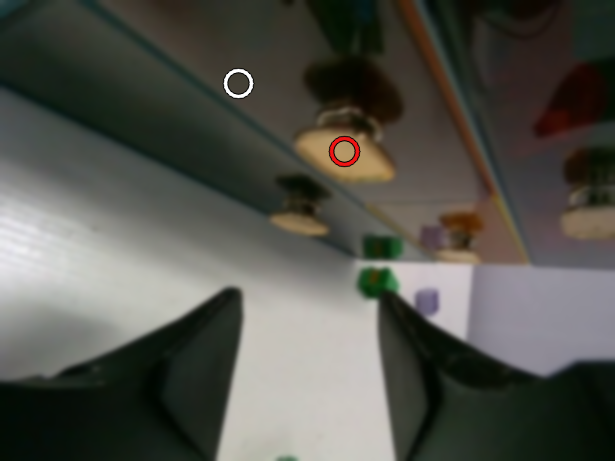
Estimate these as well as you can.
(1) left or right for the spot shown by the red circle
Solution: Right.
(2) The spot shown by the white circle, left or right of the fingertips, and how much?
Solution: 21 millimetres to the left.
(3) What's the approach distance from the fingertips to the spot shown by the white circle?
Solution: 38 millimetres.
